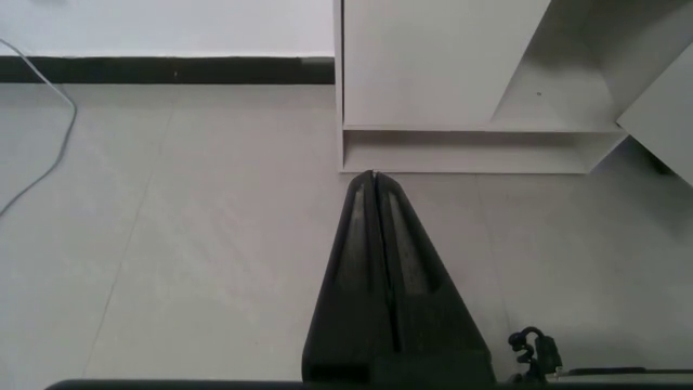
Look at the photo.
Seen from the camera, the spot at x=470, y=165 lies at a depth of 73.4cm.
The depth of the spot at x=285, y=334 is 57.5cm.
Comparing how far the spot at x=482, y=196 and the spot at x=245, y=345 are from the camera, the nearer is the spot at x=245, y=345.
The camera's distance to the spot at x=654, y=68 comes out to 56.0cm.
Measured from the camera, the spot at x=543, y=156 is 74.1cm away.
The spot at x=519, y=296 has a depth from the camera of 61.7cm.
